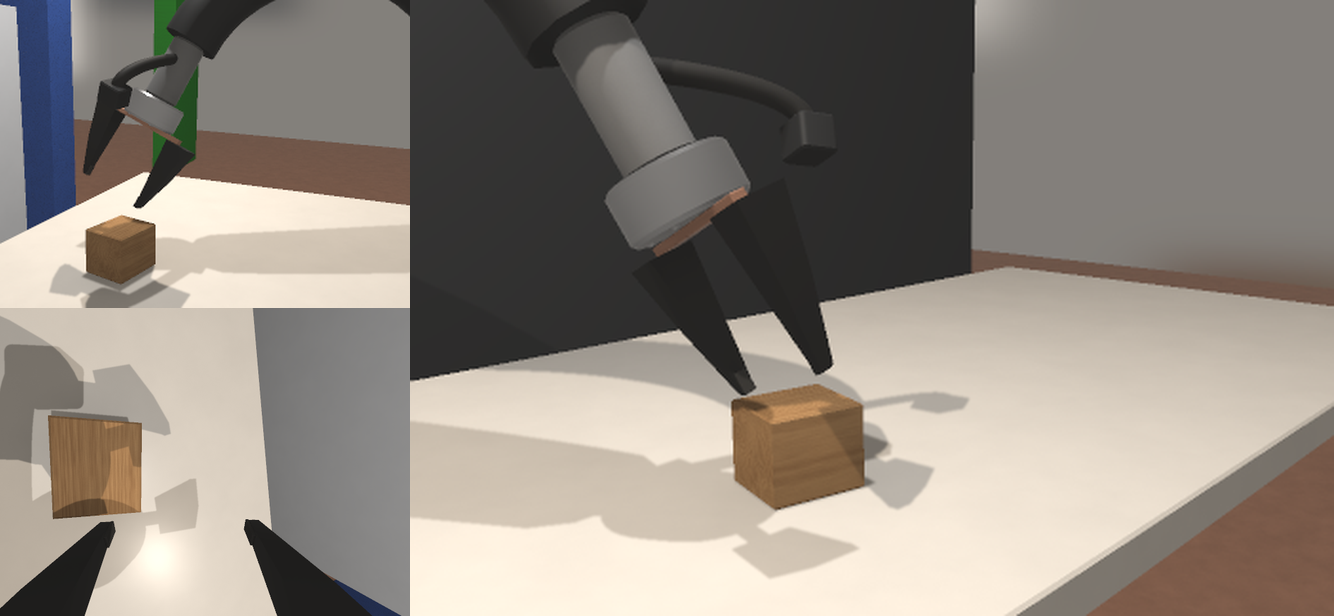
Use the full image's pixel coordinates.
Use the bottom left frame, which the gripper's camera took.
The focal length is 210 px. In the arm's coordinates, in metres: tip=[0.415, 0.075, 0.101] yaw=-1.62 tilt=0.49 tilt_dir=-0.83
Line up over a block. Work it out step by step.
Block: at (94, 466)
Where the gripper would land: (150, 496)
Offset right in the image: about -0.046 m
Offset up in the image: about 0.036 m
Image right, in the arm's axes = (cos(yaw), sin(yaw)) = (cos(-1.62), sin(-1.62)) = (-0.049, -0.999)
Image up, in the arm's axes = (-sin(yaw), cos(yaw)) = (0.999, -0.049)
Move = offset right * image right + offset up * image up = -0.046 * (-0.049, -0.999) + 0.036 * (0.999, -0.049) = (0.038, 0.044) m
New position = tip + move = (0.415, 0.075) + (0.038, 0.044) = (0.453, 0.119) m
Distance to move = sqrt(0.038^2 + 0.044^2) = 0.058 m
Lined up already (within 0.02 m)? 0.058 >= 0.02, so no
